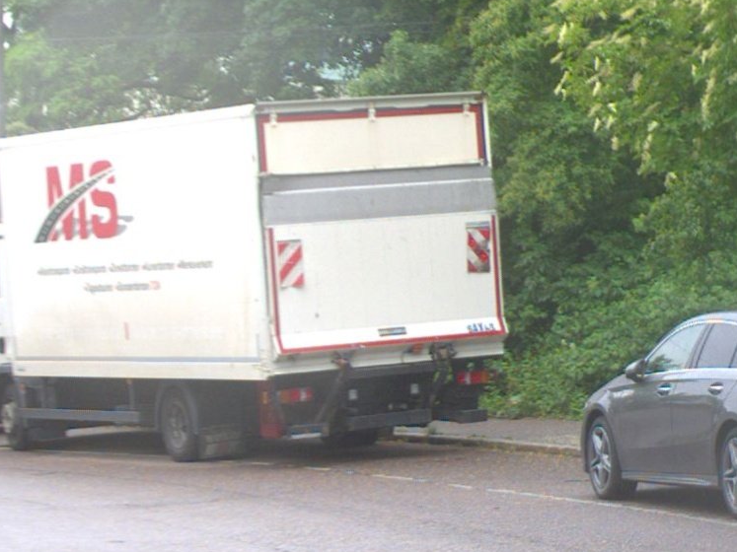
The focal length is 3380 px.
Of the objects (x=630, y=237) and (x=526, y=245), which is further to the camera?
(x=630, y=237)

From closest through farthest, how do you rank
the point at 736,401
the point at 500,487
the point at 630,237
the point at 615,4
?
the point at 736,401
the point at 500,487
the point at 615,4
the point at 630,237

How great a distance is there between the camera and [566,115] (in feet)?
120

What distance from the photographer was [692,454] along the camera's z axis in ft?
75.2

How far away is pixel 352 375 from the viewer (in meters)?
32.1

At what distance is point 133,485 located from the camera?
2968 centimetres

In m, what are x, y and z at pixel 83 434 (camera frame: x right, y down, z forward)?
(-3.19, 1.76, 37.88)

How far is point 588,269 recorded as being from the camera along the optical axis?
3742 cm

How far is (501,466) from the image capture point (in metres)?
29.2

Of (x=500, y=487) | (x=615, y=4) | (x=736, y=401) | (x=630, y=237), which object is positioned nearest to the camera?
(x=736, y=401)

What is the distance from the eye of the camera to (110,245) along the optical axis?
34.9 m

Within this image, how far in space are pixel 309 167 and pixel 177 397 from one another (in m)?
4.24

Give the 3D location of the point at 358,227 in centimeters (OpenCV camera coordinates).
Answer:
(-9, -45, 3158)

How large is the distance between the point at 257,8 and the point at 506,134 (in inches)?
1026

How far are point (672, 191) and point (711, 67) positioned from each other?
18.3 ft

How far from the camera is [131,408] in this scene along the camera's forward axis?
34.7 meters

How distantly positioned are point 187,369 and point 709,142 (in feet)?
18.9

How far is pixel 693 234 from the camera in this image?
3735cm

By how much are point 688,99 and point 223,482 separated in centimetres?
614

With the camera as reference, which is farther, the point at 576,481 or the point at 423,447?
the point at 423,447

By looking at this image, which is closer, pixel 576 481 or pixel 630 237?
pixel 576 481

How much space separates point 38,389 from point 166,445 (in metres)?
2.59

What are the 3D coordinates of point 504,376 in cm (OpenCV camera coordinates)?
(131, 95, 3238)
